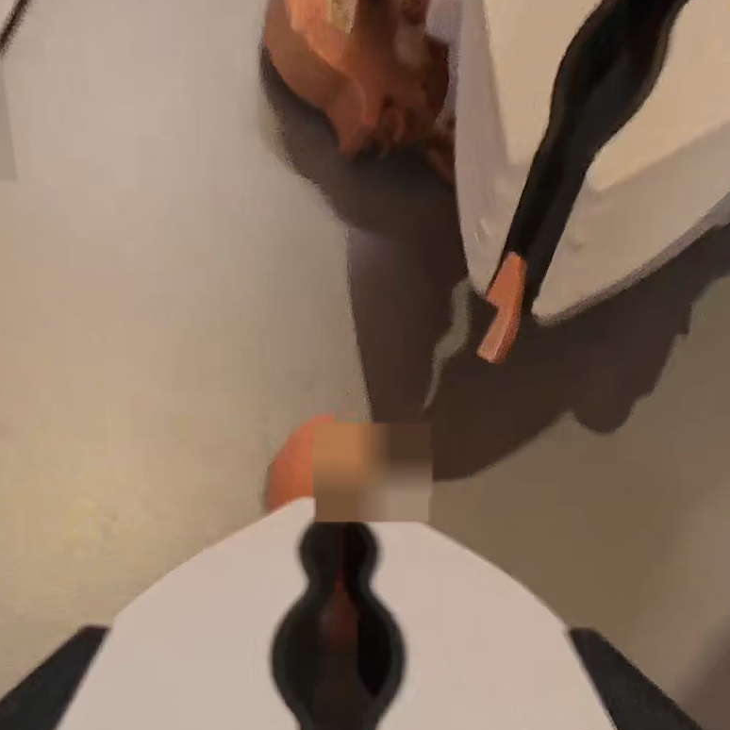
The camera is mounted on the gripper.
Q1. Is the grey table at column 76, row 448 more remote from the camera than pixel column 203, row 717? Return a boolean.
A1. True

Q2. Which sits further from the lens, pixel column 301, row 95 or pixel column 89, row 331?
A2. pixel column 301, row 95

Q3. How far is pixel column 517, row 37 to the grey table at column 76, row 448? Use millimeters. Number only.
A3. 100

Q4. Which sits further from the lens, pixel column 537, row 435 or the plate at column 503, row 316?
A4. pixel column 537, row 435

